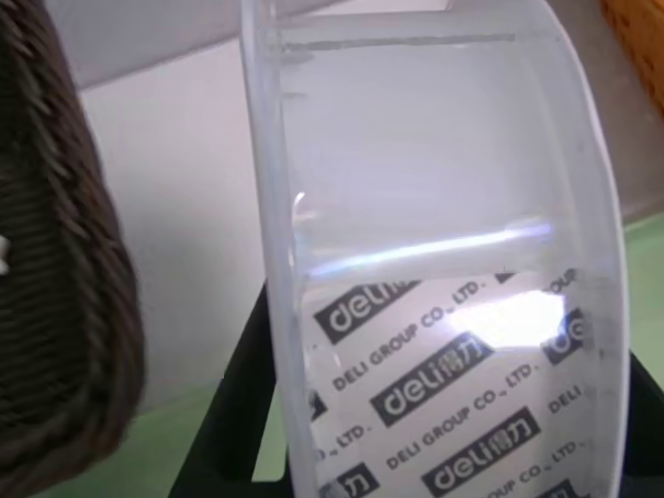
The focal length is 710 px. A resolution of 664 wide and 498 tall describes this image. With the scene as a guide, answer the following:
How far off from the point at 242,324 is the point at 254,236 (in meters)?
0.042

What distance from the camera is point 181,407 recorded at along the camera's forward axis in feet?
0.967

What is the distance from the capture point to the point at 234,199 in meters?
0.335

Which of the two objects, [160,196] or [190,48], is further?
[190,48]

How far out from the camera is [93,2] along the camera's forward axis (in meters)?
0.322

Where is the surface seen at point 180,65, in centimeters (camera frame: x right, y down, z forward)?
(-7.6, -9.2, 36.6)

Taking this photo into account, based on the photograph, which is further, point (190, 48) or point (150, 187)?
point (190, 48)

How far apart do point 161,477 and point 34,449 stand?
99 millimetres

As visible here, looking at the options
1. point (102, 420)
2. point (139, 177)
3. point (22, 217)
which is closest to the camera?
point (102, 420)

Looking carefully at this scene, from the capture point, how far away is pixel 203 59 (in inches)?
14.42

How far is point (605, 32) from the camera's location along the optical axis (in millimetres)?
346

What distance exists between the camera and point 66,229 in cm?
22.0

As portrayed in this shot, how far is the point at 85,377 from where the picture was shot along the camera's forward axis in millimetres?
202

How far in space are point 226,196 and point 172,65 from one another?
8.1 centimetres

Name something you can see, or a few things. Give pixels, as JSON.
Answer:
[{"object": "brown basket", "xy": [25, 162]}]

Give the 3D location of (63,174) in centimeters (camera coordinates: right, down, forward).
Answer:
(-8.4, -2.3, 22.7)

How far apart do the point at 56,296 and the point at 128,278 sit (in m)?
0.114

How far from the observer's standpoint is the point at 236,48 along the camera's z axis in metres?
0.367
